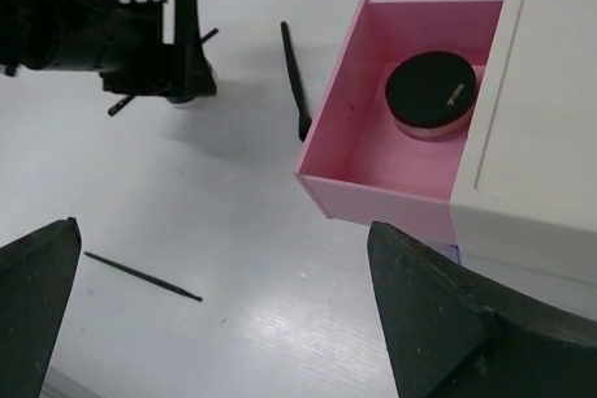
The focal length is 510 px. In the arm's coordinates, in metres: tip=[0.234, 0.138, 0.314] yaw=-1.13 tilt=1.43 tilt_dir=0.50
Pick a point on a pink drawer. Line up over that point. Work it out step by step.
Pink drawer: at (366, 172)
Going straight down, the gripper lands at: (403, 381)
Offset right in the image: about 0.010 m (as if seen from straight overhead; perspective puts the point's pixel left of the landing spot)
Offset up in the image: about 0.134 m
Image right, in the arm's axes = (cos(yaw), sin(yaw)) = (cos(-1.13), sin(-1.13)) = (0.427, -0.904)
Image up, in the arm's axes = (-sin(yaw), cos(yaw)) = (0.904, 0.427)
Move = offset right * image right + offset up * image up = 0.010 * (0.427, -0.904) + 0.134 * (0.904, 0.427) = (0.125, 0.048) m
New position = tip + move = (0.234, 0.138) + (0.125, 0.048) = (0.359, 0.186) m
Length of the move = sqrt(0.125^2 + 0.048^2) = 0.134 m
Lined up before the move (within 0.02 m)? 0.134 >= 0.02, so no
